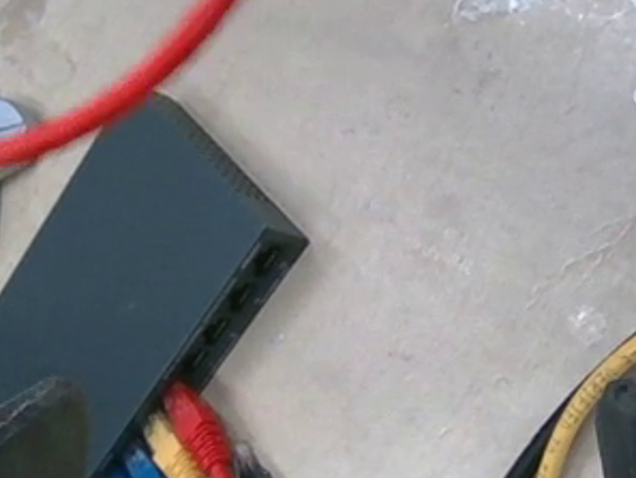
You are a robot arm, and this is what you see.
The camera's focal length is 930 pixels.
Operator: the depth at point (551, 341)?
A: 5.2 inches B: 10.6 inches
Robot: B
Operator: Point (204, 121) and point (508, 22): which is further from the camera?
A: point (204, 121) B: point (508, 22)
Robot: A
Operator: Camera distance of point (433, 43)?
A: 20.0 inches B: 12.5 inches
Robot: B
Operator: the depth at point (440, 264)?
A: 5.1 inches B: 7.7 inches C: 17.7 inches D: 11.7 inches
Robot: D
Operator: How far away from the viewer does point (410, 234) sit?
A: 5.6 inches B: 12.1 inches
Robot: B
